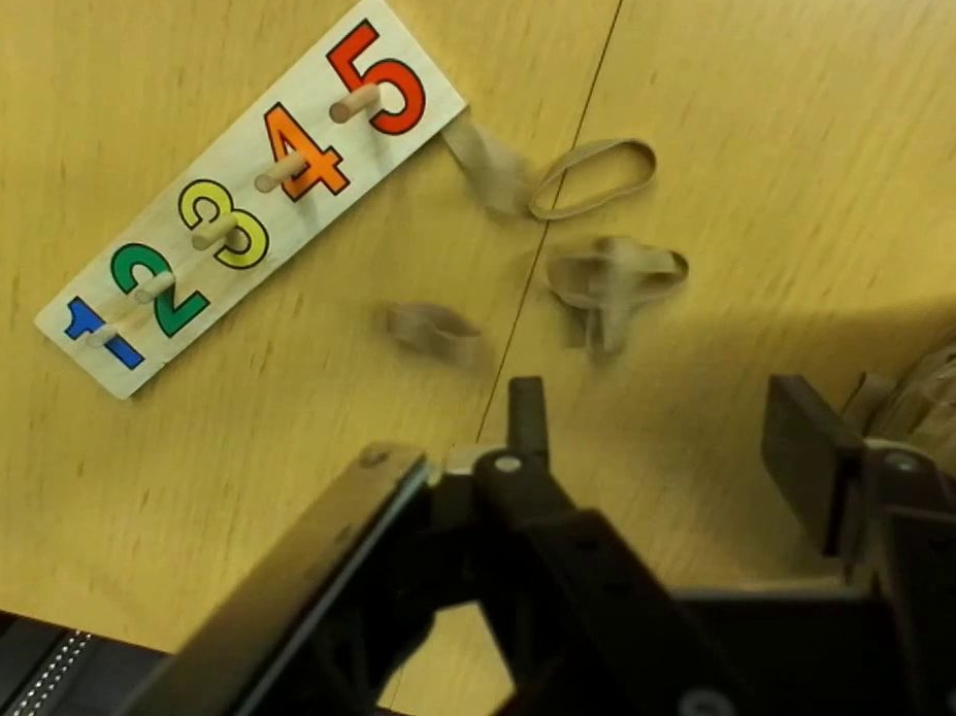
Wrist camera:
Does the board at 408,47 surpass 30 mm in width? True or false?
true
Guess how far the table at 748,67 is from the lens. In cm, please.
Approximately 29.1 cm.
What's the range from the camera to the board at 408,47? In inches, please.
The camera is 11.2 in from the board at 408,47.
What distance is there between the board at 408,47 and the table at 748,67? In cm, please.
My estimate is 13.0 cm.
